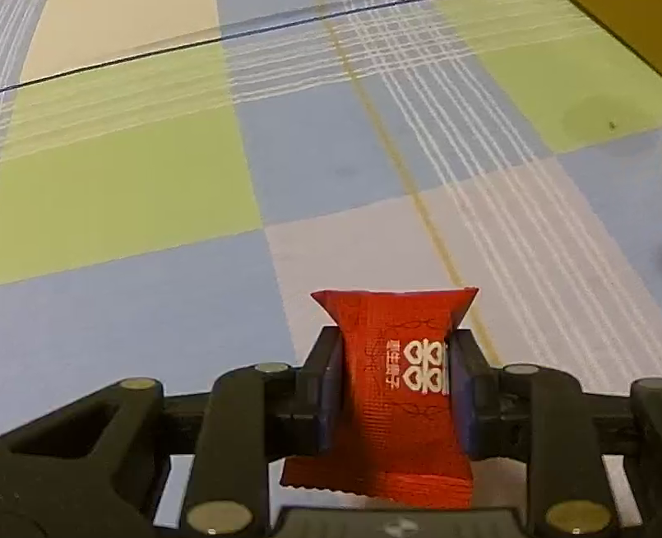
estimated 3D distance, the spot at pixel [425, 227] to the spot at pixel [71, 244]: 6.6 inches
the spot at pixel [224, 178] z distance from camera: 11.7 inches
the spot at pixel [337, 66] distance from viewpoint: 13.6 inches
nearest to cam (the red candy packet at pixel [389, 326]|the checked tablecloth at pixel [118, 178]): The red candy packet
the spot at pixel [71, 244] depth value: 10.9 inches
